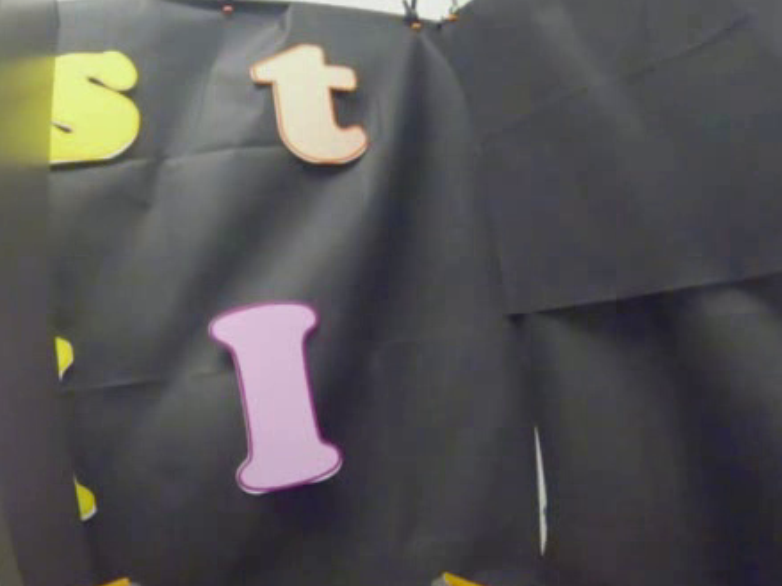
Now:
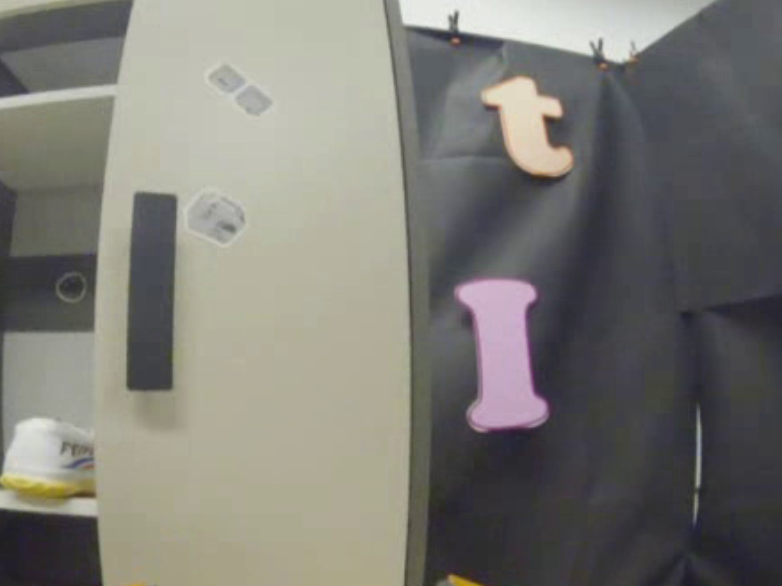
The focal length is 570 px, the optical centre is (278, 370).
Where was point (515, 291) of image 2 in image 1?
[289, 317]
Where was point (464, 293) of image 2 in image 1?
[221, 326]
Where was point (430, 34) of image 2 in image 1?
[194, 3]
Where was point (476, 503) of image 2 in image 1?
[256, 573]
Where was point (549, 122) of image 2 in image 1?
[338, 96]
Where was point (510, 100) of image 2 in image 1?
[288, 74]
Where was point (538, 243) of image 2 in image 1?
[322, 247]
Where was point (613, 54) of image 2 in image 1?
[430, 11]
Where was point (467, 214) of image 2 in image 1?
[229, 219]
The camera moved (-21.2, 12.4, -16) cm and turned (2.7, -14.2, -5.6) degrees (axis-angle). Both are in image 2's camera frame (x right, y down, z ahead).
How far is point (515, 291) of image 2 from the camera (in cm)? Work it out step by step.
In image 1: (289, 317)
Lens distortion: too large to triangulate
Depth ≈ 97.5 cm
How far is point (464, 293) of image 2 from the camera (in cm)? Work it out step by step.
In image 1: (221, 326)
Lens distortion: too large to triangulate
Depth ≈ 97.9 cm
